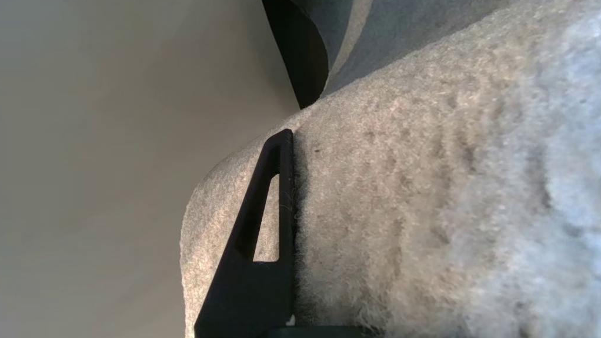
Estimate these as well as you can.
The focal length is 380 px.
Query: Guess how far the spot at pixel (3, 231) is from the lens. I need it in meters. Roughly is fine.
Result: 0.23 m.
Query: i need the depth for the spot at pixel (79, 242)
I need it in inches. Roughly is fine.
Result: 11 in.
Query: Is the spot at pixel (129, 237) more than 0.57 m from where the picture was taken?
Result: No.
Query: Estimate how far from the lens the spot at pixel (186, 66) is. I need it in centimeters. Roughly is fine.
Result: 27 cm.
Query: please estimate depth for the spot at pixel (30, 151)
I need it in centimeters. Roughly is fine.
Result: 22 cm.
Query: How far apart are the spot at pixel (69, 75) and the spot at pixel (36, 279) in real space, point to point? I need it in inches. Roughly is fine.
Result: 6 in.
